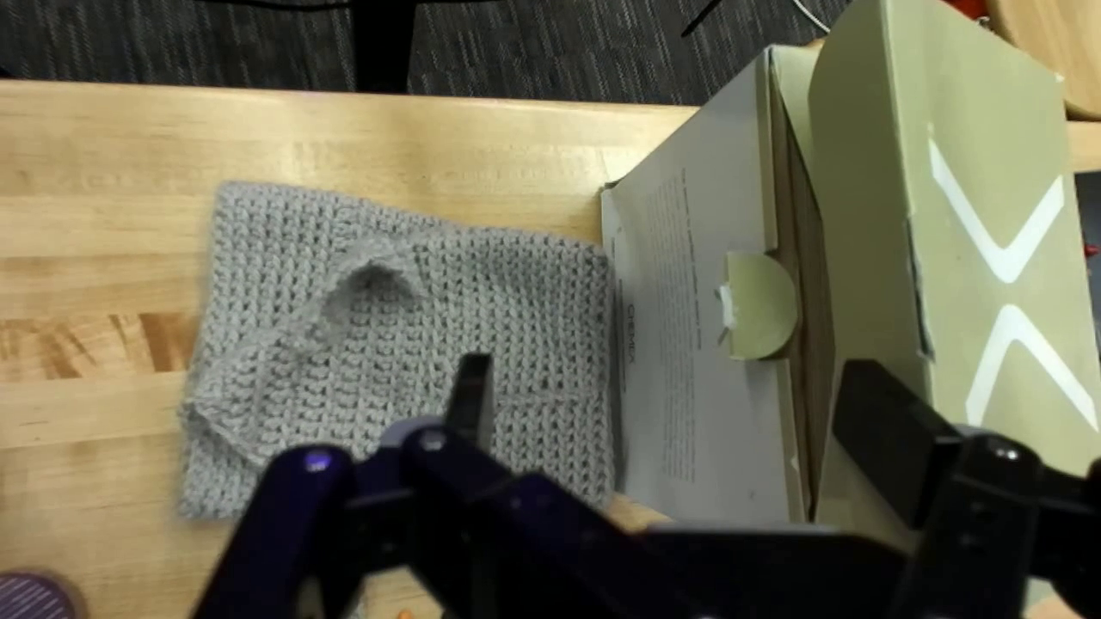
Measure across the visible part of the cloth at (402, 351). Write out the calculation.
Actual size ~ 18.2 cm
Edges: (193, 351), (612, 351)
Apparent size = 612 - 193 = 419 px
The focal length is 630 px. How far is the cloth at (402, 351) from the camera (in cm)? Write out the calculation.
Depth = focal length * actual size / apparent size = 630 * 18.2 / 419 = 27.4 cm
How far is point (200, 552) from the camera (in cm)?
27.6
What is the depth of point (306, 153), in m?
0.299
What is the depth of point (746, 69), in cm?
19.3
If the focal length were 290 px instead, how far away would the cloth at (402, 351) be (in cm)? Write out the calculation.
Depth = focal length * actual size / apparent size = 290 * 18.2 / 419 = 12.6 cm
